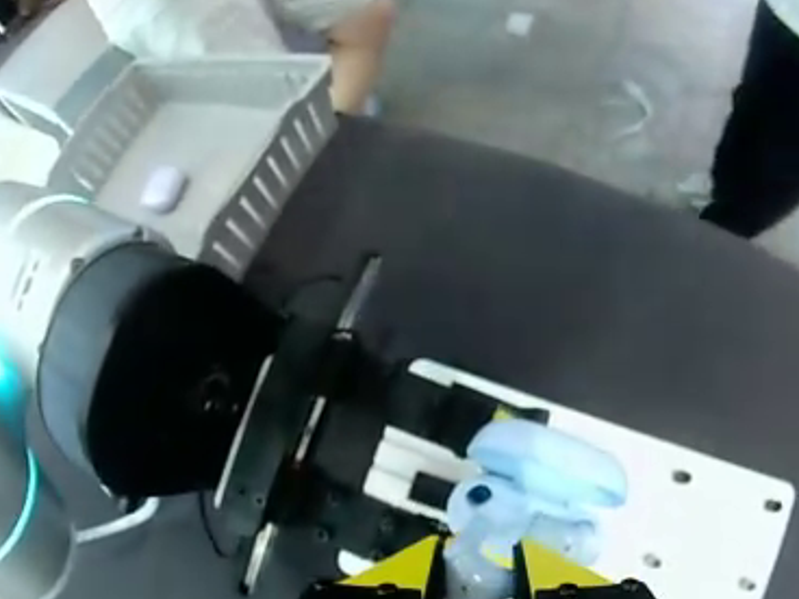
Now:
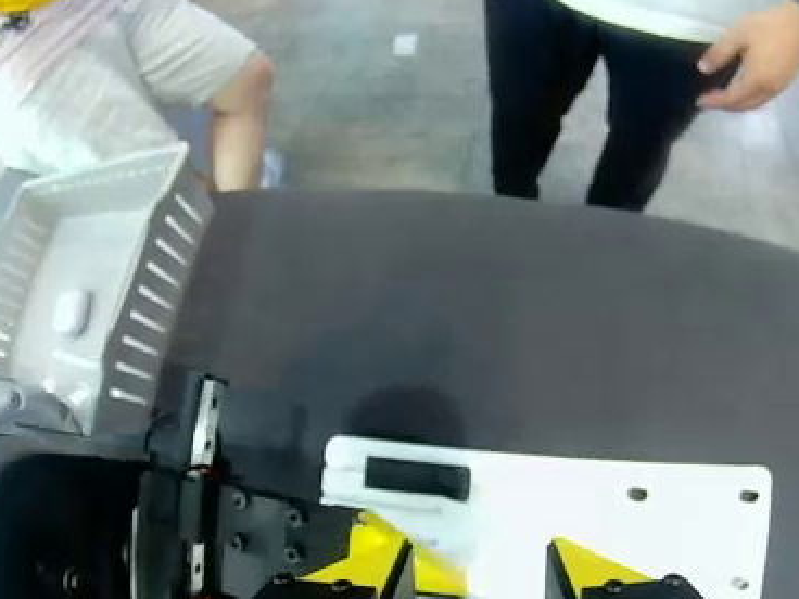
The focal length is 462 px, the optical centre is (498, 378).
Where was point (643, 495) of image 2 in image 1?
[687, 479]
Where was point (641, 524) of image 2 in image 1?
[679, 504]
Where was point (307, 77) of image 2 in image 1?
[417, 30]
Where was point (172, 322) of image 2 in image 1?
[272, 220]
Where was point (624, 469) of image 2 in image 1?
[673, 452]
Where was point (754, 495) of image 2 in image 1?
[778, 506]
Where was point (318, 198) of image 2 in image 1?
[443, 142]
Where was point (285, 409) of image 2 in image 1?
[373, 324]
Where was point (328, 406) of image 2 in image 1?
[417, 331]
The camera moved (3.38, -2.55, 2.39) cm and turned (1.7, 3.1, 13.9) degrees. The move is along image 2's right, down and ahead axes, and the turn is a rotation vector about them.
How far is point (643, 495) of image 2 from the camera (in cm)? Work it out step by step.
Match in image 1: (687, 479)
Lens distortion: too large to triangulate
Depth ≈ 26.7 cm
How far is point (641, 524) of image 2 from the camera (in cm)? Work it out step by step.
Match in image 1: (679, 504)
Lens distortion: too large to triangulate
Depth ≈ 26.3 cm
